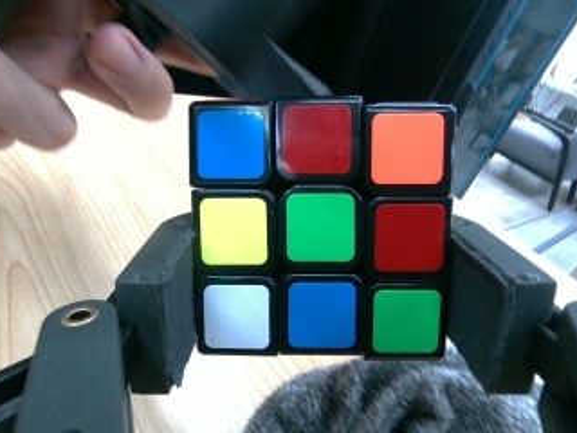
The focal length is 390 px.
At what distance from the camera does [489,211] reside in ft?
7.716

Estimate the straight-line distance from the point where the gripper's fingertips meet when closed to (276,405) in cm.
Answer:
7.4

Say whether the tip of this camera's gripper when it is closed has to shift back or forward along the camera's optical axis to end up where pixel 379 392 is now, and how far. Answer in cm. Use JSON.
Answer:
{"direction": "forward", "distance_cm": 2.7}

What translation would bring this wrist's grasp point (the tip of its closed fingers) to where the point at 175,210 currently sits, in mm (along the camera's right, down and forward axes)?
(-91, -11, 177)

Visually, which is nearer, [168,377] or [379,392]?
[168,377]

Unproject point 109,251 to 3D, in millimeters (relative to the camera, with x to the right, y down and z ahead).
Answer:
(-107, 21, 233)

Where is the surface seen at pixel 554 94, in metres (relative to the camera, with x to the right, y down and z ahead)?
(2.598, -1.191, 3.829)

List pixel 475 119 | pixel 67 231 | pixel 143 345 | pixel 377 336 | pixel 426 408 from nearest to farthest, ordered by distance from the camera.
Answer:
pixel 143 345, pixel 377 336, pixel 426 408, pixel 67 231, pixel 475 119

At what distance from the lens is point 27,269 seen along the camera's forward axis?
203 mm

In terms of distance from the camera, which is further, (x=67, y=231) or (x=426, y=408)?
(x=67, y=231)

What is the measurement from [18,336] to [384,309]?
0.170 m

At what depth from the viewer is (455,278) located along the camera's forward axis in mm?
84

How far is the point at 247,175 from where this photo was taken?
0.271ft

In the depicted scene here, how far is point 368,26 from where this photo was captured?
1281 millimetres

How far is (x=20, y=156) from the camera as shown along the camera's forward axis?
0.282 m

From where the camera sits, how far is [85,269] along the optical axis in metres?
0.216

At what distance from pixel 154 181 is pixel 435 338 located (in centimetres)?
27.0

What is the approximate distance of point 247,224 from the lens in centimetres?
8.4

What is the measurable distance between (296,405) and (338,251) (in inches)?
3.49

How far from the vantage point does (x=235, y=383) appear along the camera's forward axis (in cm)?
18.9

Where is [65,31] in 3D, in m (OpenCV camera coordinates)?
(-0.072, -0.060, 0.124)

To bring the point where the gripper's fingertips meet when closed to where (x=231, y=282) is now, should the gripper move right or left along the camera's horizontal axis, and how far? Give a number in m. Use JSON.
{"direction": "left", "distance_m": 0.020}

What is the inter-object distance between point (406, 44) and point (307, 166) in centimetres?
138.7

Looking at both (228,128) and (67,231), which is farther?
(67,231)

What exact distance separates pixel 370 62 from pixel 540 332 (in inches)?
57.34

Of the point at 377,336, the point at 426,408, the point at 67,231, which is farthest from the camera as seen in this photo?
the point at 67,231

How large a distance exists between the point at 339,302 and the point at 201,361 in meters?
0.132
